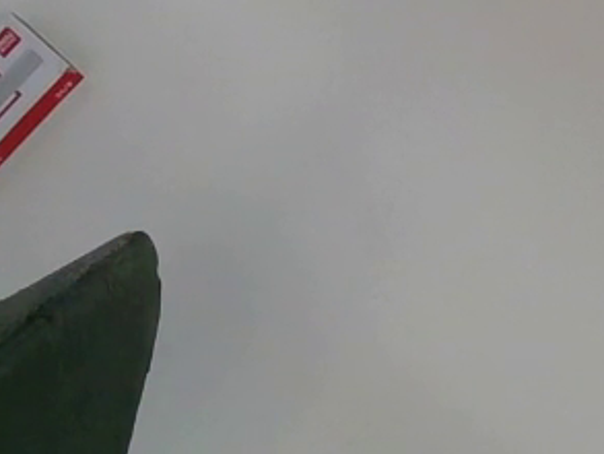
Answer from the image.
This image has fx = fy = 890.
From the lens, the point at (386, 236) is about 32.8 cm away.
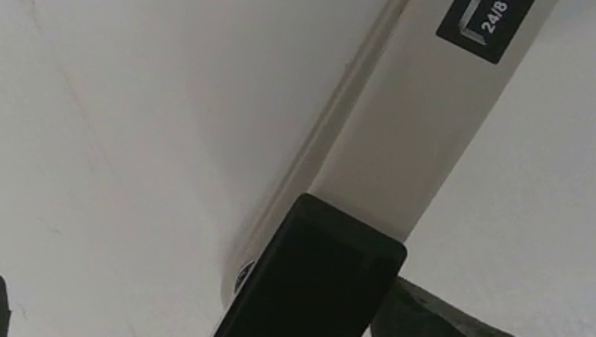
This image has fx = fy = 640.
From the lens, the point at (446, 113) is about 13.8 cm away.
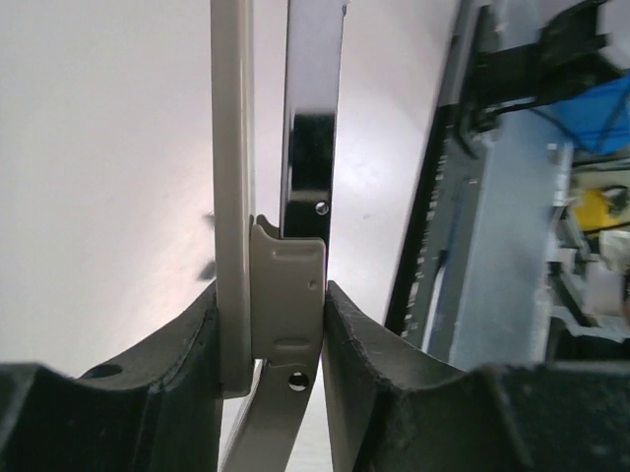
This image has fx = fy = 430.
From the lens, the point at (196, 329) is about 9.5 cm away.
